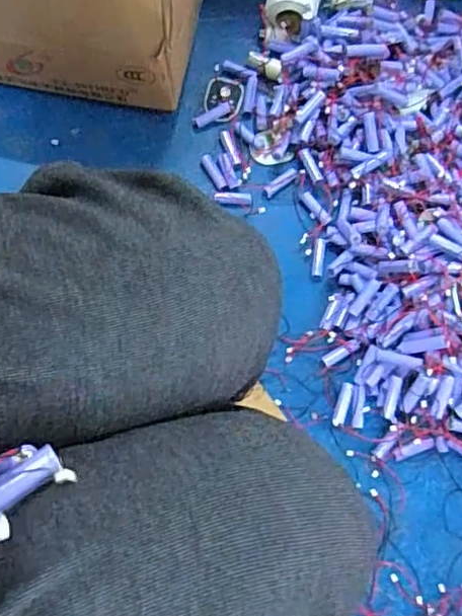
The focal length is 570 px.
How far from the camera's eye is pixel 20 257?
0.836ft

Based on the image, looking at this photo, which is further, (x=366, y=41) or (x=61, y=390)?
(x=366, y=41)

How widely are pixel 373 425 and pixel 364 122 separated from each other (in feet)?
1.245

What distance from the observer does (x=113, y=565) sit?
0.224 m

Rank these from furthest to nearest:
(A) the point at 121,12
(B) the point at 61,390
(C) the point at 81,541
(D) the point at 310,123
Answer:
(D) the point at 310,123
(A) the point at 121,12
(B) the point at 61,390
(C) the point at 81,541

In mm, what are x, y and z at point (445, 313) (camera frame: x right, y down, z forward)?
(237, 3, 664)

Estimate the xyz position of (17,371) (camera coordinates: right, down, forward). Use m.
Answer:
(-0.093, 0.027, 0.246)

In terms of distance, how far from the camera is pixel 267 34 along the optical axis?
79.4 centimetres

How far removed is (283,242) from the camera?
0.751 meters

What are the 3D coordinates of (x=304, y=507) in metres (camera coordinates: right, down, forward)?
(0.028, 0.078, 0.239)

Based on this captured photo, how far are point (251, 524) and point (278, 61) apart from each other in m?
0.688

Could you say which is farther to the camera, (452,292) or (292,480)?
(452,292)

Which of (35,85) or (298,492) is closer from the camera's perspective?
(298,492)

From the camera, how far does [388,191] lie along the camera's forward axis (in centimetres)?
71.9

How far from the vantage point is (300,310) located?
2.371 feet

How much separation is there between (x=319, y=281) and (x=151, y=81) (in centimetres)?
32.2

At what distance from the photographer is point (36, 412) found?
26.2 cm

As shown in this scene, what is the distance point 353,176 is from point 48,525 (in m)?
0.602

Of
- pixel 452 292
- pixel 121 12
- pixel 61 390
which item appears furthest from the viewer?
pixel 452 292

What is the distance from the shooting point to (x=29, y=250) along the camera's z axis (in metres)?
0.256

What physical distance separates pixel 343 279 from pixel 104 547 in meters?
0.546

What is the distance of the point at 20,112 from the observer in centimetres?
74.1

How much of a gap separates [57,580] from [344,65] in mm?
702
